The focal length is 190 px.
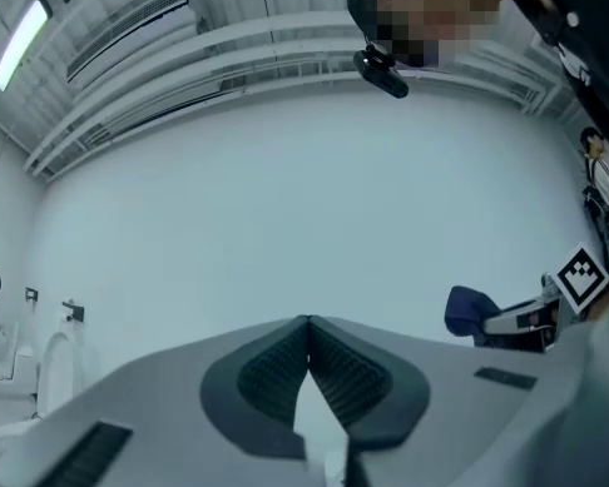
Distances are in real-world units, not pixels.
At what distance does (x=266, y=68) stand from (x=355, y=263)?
1295 mm

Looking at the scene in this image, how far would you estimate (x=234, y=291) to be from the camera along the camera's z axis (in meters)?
0.69

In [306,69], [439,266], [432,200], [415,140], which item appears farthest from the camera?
[306,69]

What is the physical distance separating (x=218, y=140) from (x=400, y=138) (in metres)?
1.04

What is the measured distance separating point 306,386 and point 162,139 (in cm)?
166.4

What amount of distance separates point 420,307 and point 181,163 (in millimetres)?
1389

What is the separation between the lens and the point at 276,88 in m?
0.97

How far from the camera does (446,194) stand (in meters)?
0.74

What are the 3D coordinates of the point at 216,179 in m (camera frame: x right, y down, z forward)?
(-0.451, -0.319, 0.869)

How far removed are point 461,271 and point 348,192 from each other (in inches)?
22.60

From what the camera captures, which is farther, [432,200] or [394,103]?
[394,103]

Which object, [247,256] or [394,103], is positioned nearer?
[247,256]

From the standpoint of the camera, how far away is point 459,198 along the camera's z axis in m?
0.73

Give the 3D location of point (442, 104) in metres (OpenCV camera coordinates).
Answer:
(0.994, -0.958, 0.945)

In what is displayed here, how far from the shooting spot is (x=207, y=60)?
0.73 metres

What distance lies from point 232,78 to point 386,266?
1468 millimetres

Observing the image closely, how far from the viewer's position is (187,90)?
946 mm

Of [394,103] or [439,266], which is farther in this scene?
[394,103]

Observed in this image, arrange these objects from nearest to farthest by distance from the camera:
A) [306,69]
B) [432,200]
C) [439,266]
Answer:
[439,266] < [432,200] < [306,69]

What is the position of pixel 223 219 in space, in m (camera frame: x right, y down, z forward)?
(-0.358, -0.101, 0.792)

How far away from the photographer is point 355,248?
27.70 inches

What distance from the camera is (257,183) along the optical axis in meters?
0.84

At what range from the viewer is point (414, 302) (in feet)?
2.04
